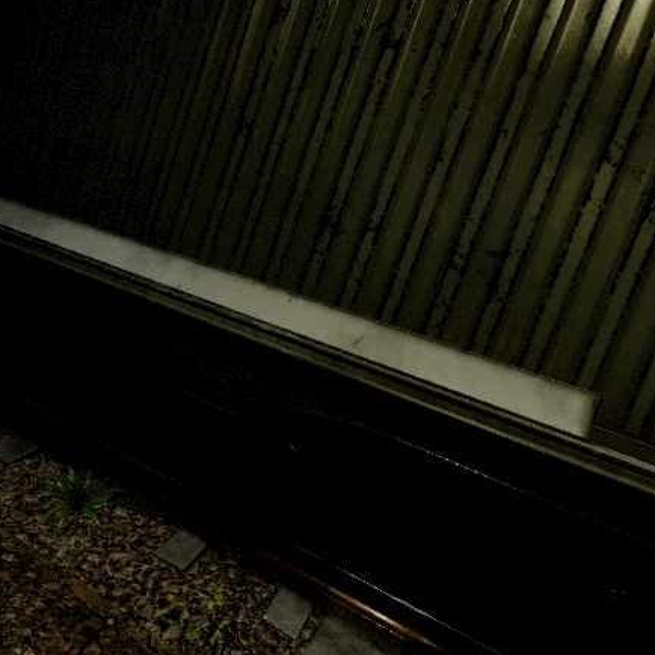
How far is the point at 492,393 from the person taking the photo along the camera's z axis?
2.72 m

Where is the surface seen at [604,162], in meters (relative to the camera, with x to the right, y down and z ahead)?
(1.46, -0.88, 2.81)

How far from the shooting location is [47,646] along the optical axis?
1.89 metres

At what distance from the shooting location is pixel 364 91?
3.24 metres

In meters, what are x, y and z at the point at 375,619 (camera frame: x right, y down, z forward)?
(0.28, 1.76, 2.85)

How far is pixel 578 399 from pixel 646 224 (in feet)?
3.19

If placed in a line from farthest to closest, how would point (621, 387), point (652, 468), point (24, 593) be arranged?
point (621, 387), point (652, 468), point (24, 593)

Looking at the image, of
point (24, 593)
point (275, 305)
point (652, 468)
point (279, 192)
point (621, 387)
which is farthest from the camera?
point (279, 192)

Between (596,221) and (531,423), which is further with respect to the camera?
(596,221)

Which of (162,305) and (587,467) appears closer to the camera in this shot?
(587,467)

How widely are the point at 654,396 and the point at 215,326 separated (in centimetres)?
249

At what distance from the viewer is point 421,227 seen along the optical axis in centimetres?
305

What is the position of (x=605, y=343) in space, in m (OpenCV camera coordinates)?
(1.46, 0.09, 2.73)

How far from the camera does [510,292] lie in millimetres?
2890

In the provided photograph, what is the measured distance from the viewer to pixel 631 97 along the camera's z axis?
9.20ft

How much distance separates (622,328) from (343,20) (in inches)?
101

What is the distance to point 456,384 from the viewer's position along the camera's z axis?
9.05 ft

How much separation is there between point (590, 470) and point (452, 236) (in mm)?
1467

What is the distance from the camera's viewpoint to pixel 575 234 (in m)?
2.82

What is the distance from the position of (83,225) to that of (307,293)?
198 cm

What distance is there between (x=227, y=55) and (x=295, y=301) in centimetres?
189

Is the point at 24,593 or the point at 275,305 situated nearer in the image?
the point at 24,593

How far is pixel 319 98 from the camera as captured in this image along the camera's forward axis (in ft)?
10.9
